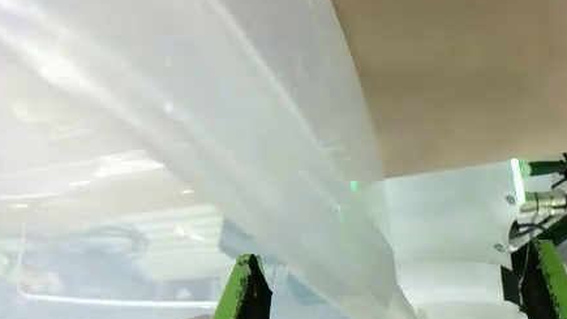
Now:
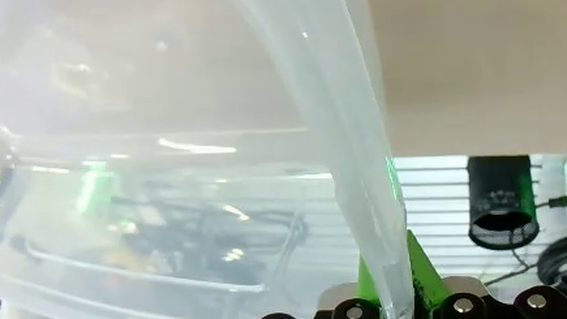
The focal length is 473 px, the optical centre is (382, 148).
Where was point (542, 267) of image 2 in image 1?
hidden
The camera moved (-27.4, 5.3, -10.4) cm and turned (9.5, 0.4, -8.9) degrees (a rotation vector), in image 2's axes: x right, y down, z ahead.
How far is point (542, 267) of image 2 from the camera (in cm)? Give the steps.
Match in image 1: hidden, so can't triangulate
Depth by eye ≈ 70.1 cm
